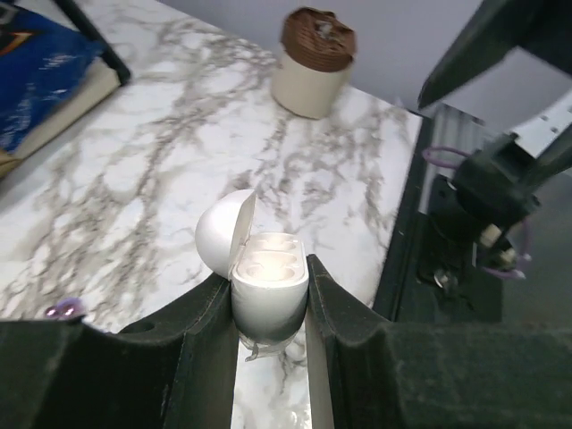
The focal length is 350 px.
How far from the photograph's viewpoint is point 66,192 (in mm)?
393

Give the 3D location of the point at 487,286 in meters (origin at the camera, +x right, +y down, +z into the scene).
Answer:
(0.255, 0.087, 0.444)

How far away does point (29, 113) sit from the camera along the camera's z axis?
379mm

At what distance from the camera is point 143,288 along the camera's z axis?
0.351 m

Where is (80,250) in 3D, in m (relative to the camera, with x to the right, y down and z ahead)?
(-0.214, 0.033, 0.359)

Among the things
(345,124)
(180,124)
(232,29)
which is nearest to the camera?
(180,124)

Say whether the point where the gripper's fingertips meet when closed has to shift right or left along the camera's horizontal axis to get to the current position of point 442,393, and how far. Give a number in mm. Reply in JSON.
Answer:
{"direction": "right", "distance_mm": 20}

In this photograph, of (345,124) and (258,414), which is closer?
(258,414)

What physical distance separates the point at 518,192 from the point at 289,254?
337mm

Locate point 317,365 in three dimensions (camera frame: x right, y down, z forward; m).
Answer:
(0.007, 0.033, 0.078)

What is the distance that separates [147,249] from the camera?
1.233ft

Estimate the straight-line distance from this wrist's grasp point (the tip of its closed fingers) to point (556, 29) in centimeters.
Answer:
17.4

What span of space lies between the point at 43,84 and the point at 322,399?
1.517ft

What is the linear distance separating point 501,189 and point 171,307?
1.242 feet

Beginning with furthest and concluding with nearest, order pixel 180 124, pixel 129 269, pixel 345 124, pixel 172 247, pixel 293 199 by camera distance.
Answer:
pixel 345 124, pixel 180 124, pixel 293 199, pixel 172 247, pixel 129 269

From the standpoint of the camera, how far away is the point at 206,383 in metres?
0.081

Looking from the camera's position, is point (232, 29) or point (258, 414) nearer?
point (258, 414)

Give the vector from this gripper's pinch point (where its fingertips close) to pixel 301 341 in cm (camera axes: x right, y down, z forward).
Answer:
(2.0, 10.6, 20.6)

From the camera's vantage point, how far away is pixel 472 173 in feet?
1.257

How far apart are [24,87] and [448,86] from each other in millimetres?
433

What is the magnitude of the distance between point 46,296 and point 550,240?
652 mm

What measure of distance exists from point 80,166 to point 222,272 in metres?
0.392

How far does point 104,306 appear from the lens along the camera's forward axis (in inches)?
13.10

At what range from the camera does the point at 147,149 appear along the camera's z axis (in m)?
0.455

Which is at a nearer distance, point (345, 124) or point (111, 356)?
point (111, 356)

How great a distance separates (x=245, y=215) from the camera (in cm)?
12.0

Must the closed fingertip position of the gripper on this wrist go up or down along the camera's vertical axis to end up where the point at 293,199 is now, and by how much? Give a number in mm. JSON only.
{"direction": "up", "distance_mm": 44}
